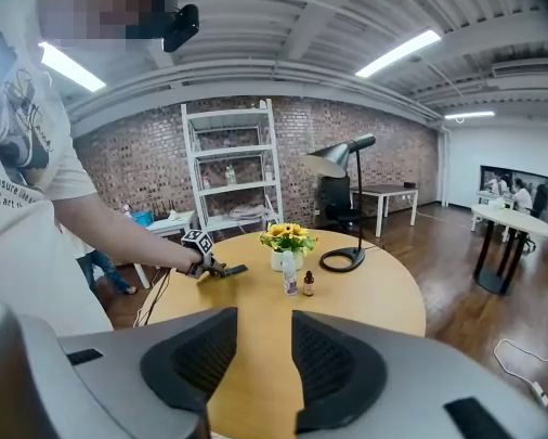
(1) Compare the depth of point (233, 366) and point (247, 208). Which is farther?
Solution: point (247, 208)
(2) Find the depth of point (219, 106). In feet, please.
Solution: 6.9
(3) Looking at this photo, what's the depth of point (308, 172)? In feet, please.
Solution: 8.9
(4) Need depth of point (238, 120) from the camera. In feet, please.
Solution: 6.4
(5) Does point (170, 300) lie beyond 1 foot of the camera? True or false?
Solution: True.
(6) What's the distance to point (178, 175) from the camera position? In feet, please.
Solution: 7.1
